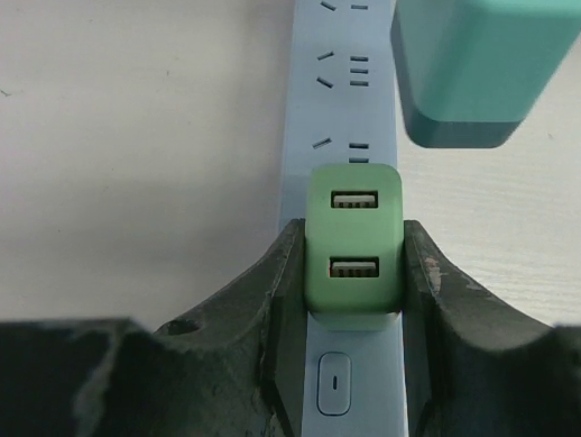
Tapping the teal plug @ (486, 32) on its left edge sends it which way, toward the centre or away from the centre of the image? -> away from the centre
Pulled directly away from the camera, would the pale blue power strip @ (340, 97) lead the way ahead of the teal plug? -> yes
A robot ignoring depth compares the image sizes of the teal plug and the pale blue power strip. Would it overestimate or underestimate the true size of the teal plug relative to the pale blue power strip? -> overestimate
Suppose the teal plug leans over sideways onto the pale blue power strip. Which side of the teal plug should be propped, right or left, camera's view? -> left
